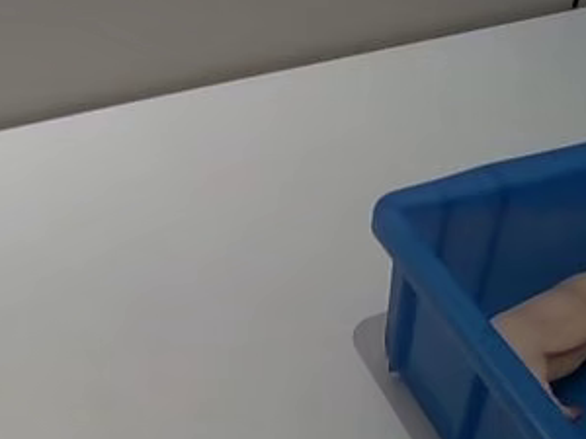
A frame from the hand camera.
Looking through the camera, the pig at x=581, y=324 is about 28.8 centimetres away.
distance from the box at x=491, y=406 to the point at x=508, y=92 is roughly 28.3 centimetres
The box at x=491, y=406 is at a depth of 23.8 centimetres.
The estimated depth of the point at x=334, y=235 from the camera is 37.2 centimetres.
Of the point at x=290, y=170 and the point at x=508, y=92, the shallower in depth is the point at x=290, y=170.
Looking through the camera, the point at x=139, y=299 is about 33.0 centimetres away.
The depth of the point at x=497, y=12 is 55.6 centimetres.
